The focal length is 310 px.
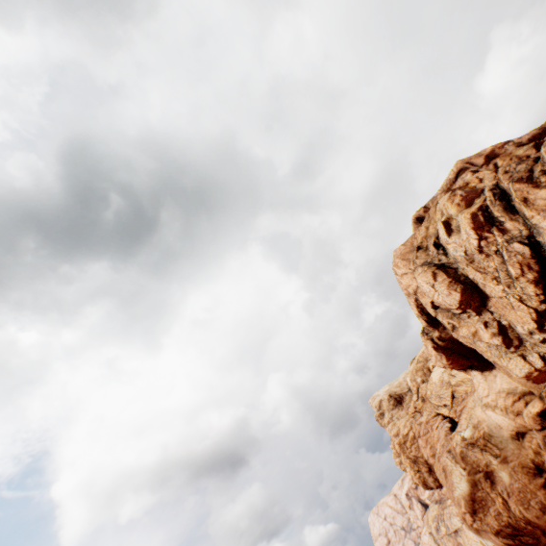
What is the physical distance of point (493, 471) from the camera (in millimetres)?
22060

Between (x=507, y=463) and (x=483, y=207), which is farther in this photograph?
(x=507, y=463)

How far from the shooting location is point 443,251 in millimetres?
19839

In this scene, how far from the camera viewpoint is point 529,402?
19.9 metres

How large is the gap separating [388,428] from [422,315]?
192 feet

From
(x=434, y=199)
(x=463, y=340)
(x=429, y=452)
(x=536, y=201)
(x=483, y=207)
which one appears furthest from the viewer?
(x=429, y=452)

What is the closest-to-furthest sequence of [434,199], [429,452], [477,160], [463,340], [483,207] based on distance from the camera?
[483,207] → [463,340] → [477,160] → [434,199] → [429,452]

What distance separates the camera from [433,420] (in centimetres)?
5790

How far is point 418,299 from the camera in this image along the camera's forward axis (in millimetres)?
24037

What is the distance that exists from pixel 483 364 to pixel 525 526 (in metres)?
11.5

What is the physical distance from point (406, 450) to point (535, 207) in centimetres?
6296

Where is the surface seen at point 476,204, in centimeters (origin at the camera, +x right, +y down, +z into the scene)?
(1271, -409, 1835)

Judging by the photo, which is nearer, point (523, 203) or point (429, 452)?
point (523, 203)

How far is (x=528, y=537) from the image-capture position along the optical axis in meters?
21.0

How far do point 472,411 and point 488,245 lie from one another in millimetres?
14240

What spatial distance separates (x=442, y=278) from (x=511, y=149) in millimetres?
14101

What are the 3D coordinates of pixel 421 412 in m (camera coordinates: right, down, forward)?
(33.48, 30.19, 64.17)

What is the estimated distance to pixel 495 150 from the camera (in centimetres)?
2457

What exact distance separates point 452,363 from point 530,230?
11.9m

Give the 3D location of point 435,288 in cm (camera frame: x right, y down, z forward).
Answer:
(1029, 101, 1828)

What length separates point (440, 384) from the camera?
61.4 meters

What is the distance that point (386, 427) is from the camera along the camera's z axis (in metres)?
74.2

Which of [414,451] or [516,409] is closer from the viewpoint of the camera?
[516,409]
